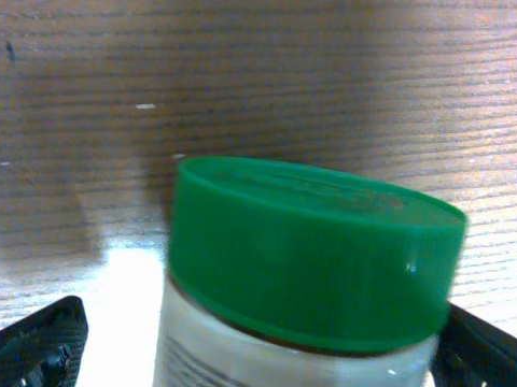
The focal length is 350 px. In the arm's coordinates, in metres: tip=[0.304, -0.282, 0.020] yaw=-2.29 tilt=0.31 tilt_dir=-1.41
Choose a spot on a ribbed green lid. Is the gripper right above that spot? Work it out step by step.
Ribbed green lid: pixel (323, 285)
Spot straight below the gripper: (247, 317)
Offset right in the picture ≈ 0.011 m
Offset up in the picture ≈ 0.020 m
Picture right, in the arm's axes = (cos(yaw), sin(yaw)) = (cos(-2.29), sin(-2.29)) = (-0.659, -0.752)
Picture up, in the arm's axes = (-sin(yaw), cos(yaw)) = (0.752, -0.659)
Move = offset right × picture right + offset up × picture up = 0.011 × (-0.659, -0.752) + 0.020 × (0.752, -0.659) = (0.008, -0.021) m
New position = tip + move = (0.304, -0.282) + (0.008, -0.021) = (0.312, -0.303) m
Distance to move = √(0.008² + (-0.021)²) = 0.022 m
Lined up (within 0.02 m)? 0.022 ≥ 0.02, so no
